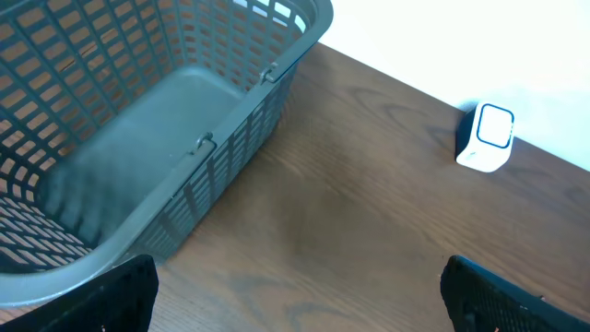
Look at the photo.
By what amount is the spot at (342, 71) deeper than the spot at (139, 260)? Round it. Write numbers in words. sixty-one centimetres
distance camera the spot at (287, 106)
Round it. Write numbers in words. sixty-two centimetres
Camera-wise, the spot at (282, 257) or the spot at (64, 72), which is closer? the spot at (64, 72)
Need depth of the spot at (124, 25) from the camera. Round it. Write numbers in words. forty-four centimetres
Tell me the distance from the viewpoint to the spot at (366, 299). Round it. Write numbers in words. forty-eight centimetres
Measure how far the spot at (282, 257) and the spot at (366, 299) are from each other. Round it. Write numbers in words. fifteen centimetres
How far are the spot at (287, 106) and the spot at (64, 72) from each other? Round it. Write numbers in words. thirty-seven centimetres
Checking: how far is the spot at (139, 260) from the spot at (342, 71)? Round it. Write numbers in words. sixty-seven centimetres
